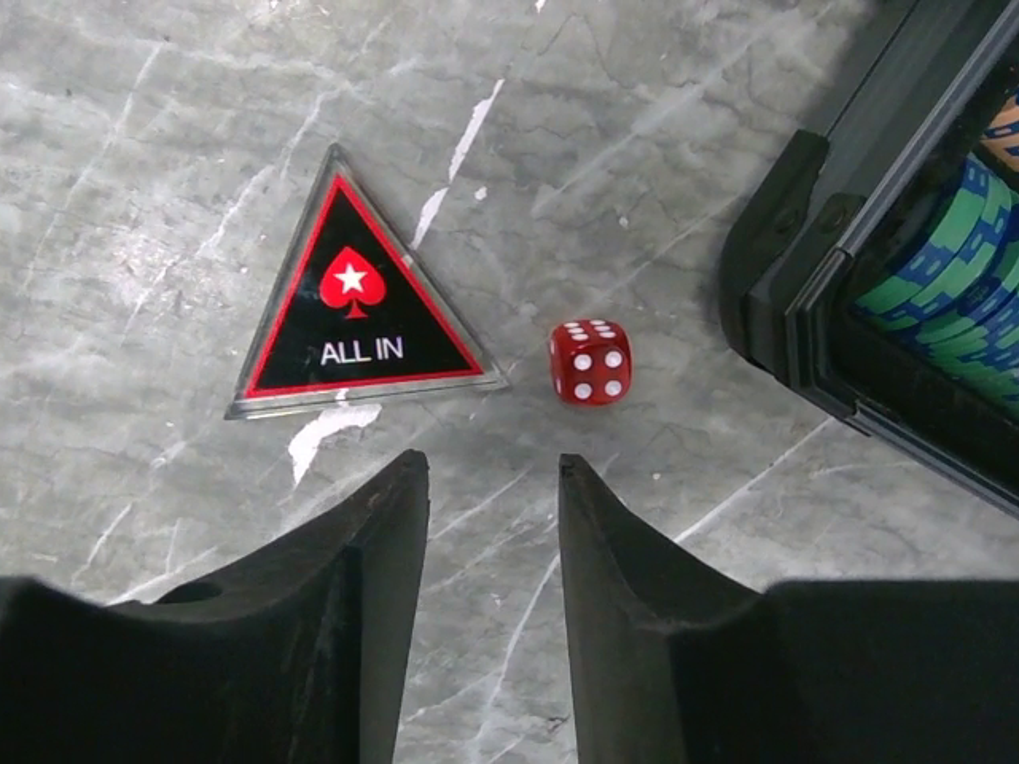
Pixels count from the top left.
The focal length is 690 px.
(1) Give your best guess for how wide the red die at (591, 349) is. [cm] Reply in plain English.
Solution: The true width of the red die at (591, 349) is 1.9 cm.
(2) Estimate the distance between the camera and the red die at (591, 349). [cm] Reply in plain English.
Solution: From the viewpoint of this photo, the red die at (591, 349) is 16.7 cm away.
